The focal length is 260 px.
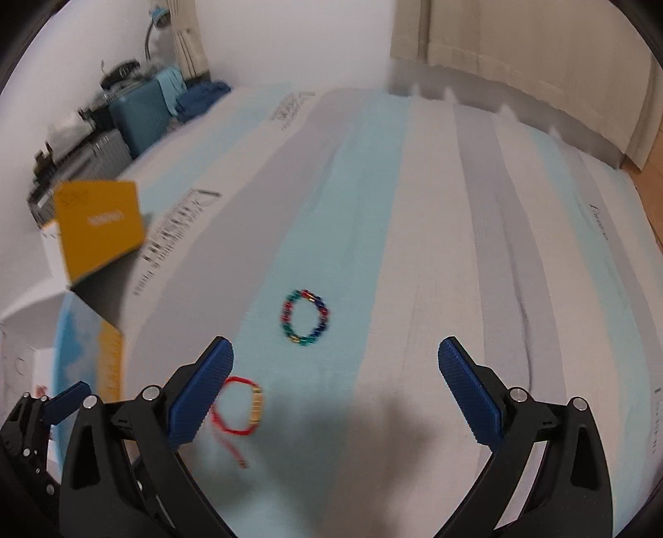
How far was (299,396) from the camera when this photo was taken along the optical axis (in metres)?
0.232

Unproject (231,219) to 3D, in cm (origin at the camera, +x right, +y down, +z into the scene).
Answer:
(-18.2, -8.5, 40.0)

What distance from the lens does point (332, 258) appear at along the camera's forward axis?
0.348m

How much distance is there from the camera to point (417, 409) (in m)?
0.221

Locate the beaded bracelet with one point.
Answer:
(306, 318)

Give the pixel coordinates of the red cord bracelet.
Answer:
(238, 408)

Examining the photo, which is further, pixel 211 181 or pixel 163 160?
pixel 163 160

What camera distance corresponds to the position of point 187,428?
61 mm

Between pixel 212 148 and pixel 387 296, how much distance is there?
2.043 ft

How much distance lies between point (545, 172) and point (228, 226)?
0.822 m

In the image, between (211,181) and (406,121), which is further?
(406,121)

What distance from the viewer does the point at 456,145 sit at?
564mm

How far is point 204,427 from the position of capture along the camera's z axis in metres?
0.202

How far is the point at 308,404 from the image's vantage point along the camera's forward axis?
22.6 cm

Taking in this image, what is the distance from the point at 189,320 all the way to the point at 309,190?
301 millimetres

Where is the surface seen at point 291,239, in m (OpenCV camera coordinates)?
(-0.071, -0.044, 0.370)

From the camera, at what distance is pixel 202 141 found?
0.630m

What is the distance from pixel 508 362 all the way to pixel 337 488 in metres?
0.235

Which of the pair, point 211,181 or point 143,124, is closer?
point 211,181
